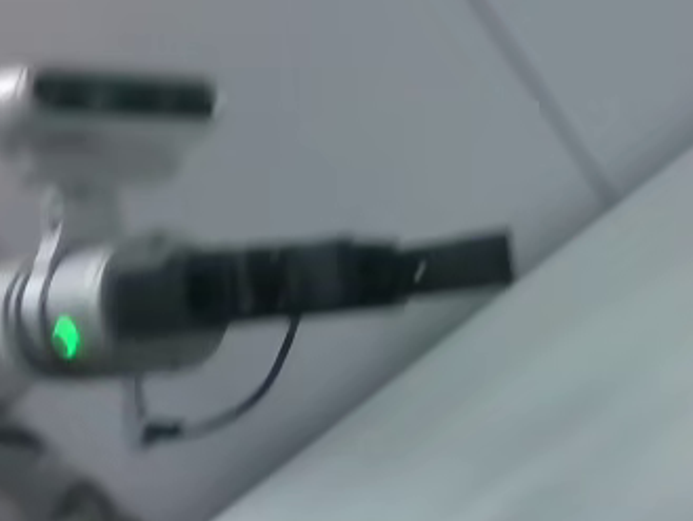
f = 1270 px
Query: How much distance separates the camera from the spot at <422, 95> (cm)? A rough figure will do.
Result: From the viewpoint of this photo, the spot at <422, 95> is 83 cm away.
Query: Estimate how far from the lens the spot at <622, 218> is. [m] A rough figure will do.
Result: The distance from the camera to the spot at <622, 218> is 0.82 m.
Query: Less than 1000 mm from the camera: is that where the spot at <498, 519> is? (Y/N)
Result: Y.
